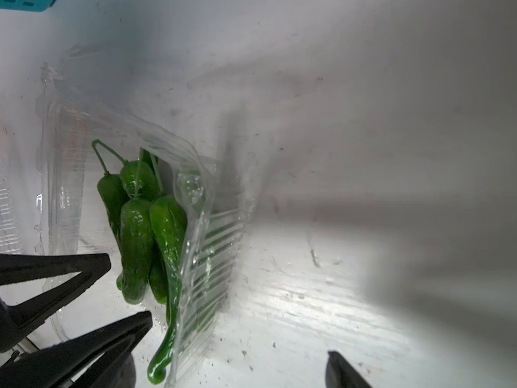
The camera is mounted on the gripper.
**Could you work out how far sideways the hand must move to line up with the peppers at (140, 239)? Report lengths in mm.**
52 millimetres left, roughly.

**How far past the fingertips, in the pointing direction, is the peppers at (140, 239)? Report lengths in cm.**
Something like 6.2 centimetres.

